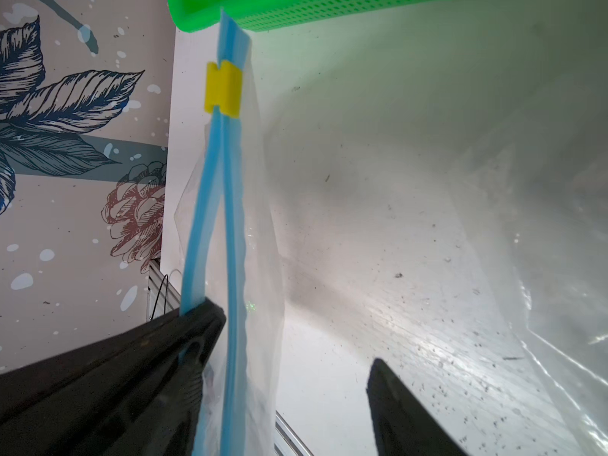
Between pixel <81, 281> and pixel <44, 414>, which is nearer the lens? Pixel <44, 414>
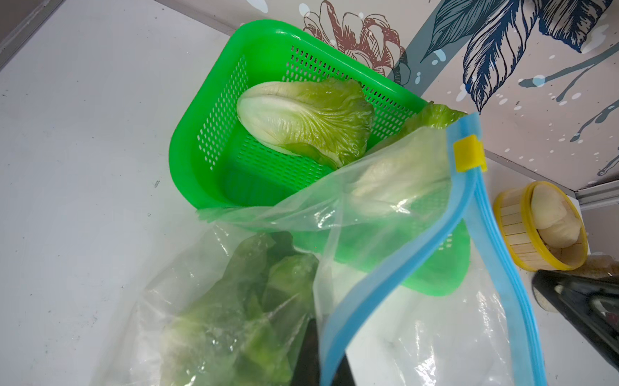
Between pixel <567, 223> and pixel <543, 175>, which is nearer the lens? Pixel <567, 223>
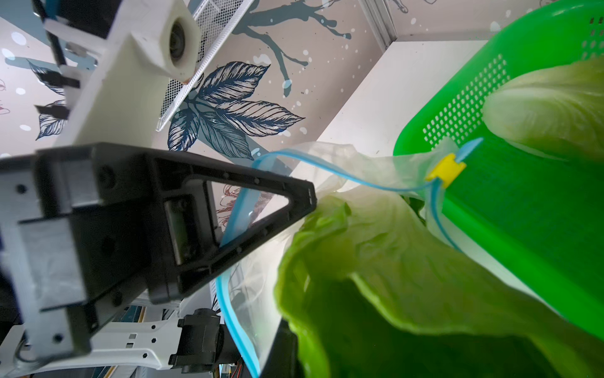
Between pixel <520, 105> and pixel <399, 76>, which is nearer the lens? Pixel <520, 105>
